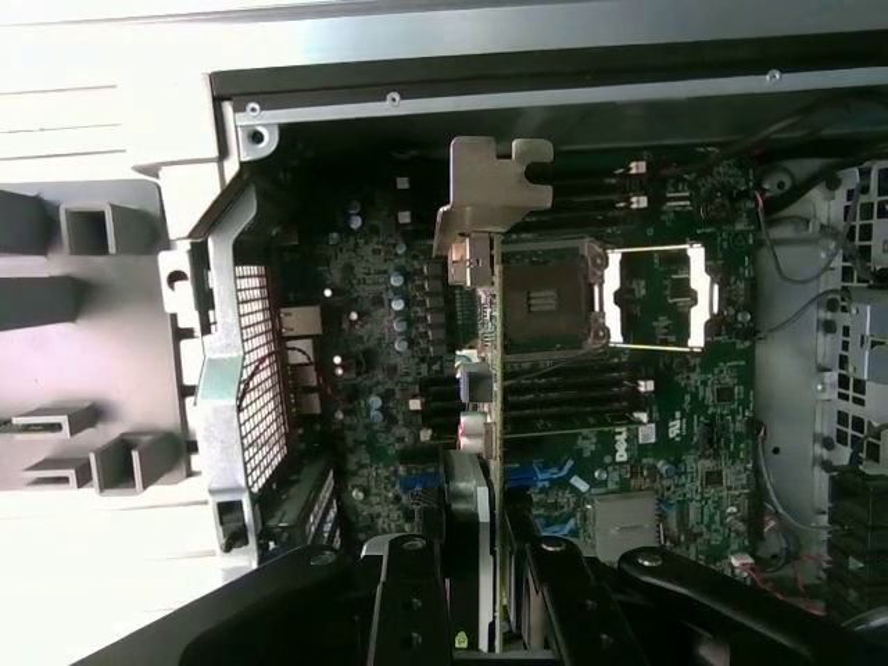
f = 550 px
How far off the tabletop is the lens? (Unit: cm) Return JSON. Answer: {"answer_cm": 37.0}
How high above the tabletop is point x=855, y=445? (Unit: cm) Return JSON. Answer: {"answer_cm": 2.7}
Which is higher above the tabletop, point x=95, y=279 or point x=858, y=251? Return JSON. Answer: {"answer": "point x=858, y=251"}
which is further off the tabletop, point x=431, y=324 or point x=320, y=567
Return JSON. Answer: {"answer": "point x=320, y=567"}
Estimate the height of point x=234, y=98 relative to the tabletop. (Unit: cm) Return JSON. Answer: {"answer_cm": 16.9}
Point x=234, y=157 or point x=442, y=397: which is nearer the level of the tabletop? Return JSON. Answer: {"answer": "point x=442, y=397"}
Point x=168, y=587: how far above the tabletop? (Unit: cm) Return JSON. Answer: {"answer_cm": 0.0}
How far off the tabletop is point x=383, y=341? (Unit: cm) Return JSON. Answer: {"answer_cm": 1.7}
